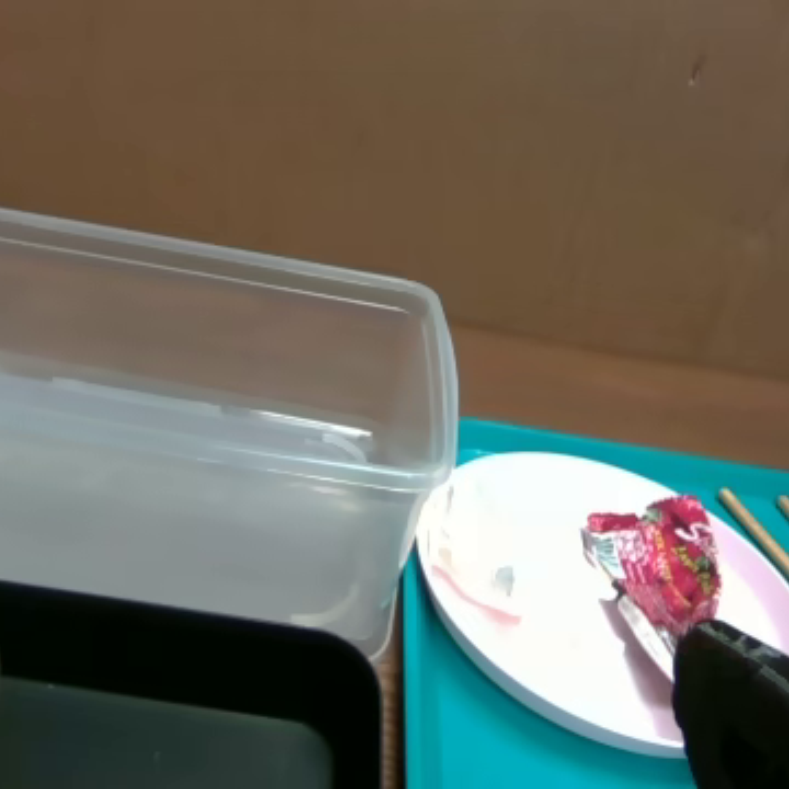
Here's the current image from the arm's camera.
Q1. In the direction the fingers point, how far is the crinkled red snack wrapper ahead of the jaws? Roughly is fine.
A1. approximately 20 cm

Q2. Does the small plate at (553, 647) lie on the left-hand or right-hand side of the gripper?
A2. right

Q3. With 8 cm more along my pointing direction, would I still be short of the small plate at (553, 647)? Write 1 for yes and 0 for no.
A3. 1

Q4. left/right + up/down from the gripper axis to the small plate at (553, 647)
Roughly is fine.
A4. right by 9 cm, down by 16 cm

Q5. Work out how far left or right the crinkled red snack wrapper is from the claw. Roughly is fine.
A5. right by 15 cm

